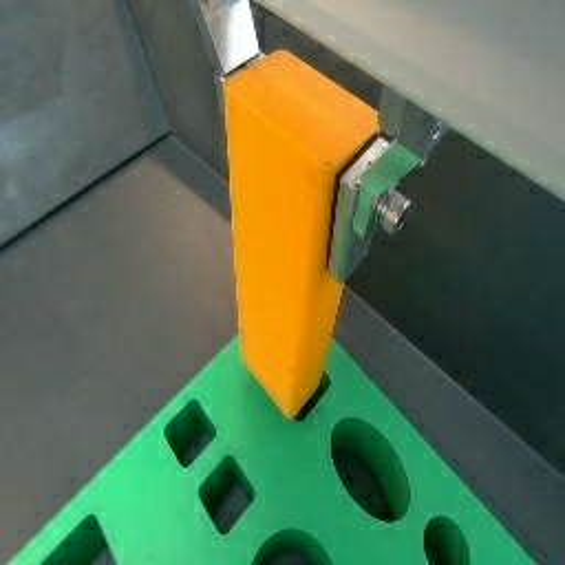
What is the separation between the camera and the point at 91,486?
0.211m

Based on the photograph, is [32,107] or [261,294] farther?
[32,107]

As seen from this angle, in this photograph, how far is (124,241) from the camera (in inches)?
14.75

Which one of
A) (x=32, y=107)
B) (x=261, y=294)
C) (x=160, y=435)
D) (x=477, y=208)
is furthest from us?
(x=32, y=107)

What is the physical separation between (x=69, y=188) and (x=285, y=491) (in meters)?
0.362

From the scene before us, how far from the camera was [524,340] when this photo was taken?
256 millimetres

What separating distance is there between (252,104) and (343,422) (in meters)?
0.177

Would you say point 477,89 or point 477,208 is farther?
point 477,208

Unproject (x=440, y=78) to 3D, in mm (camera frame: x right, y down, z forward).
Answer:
(34, -31, 70)

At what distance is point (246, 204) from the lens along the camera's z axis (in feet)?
0.468

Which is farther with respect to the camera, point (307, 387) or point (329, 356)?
point (329, 356)

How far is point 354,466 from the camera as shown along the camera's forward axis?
264 millimetres

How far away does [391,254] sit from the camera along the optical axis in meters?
0.308

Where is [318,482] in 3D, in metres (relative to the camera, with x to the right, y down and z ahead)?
(0.027, 0.094, 0.214)

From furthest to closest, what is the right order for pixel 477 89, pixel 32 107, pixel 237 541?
pixel 32 107, pixel 237 541, pixel 477 89

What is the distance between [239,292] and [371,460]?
148 millimetres

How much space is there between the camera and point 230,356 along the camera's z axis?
256 millimetres

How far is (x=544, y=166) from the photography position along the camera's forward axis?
6.3cm

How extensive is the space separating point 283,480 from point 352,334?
140 millimetres

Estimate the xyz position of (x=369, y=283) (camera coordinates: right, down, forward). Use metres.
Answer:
(0.090, 0.001, 0.331)

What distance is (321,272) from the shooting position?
13.8 cm

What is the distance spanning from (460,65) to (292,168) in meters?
0.057

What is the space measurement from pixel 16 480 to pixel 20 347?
0.094 metres
